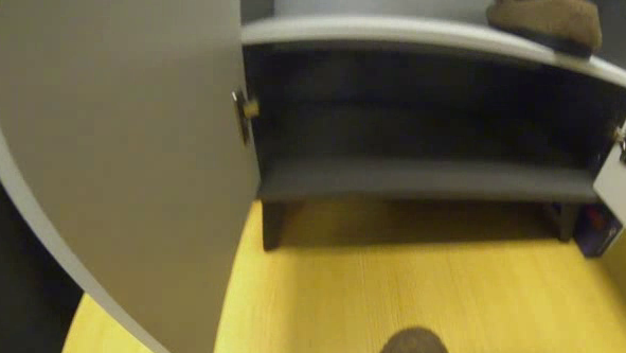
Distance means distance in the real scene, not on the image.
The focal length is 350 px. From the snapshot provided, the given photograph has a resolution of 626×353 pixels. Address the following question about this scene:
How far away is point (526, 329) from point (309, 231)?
330mm

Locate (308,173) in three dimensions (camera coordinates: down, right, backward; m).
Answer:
(-0.004, -0.005, -0.387)

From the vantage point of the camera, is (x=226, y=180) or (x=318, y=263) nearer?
(x=226, y=180)

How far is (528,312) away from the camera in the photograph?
1.056ft

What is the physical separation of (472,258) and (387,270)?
12.5 cm

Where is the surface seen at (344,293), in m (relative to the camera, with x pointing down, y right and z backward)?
(0.158, 0.036, -0.383)

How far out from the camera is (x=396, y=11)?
1.458ft

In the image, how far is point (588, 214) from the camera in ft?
1.278

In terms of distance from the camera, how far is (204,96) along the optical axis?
0.227 metres

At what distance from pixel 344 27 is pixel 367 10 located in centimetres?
22.7

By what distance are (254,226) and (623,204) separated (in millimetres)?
502

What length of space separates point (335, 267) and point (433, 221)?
177 mm

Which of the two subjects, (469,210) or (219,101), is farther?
(469,210)

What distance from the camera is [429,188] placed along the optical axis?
13.94 inches

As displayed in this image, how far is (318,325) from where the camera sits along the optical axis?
13.57 inches

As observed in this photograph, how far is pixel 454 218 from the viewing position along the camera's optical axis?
484 millimetres

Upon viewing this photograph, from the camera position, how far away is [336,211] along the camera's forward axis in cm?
51.5

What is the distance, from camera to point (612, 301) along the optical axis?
11.99 inches

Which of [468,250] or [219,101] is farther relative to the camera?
[468,250]

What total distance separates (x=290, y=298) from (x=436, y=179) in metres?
0.235

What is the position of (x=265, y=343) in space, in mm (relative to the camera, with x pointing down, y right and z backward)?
(204, -61, -330)
